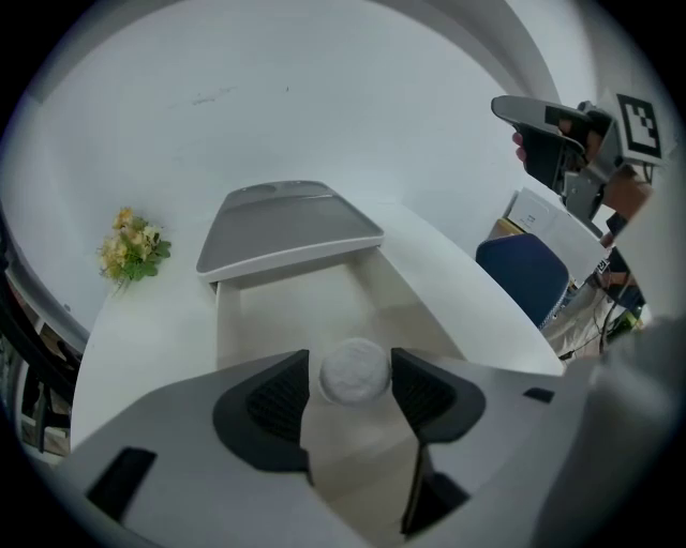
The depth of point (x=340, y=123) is 29.1 centimetres.
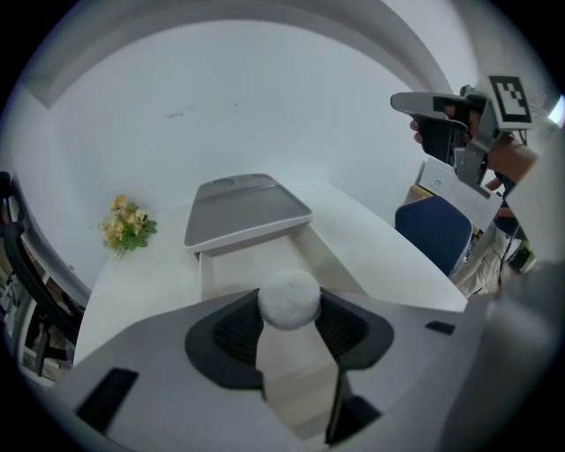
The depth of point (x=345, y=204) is 44.5 centimetres.
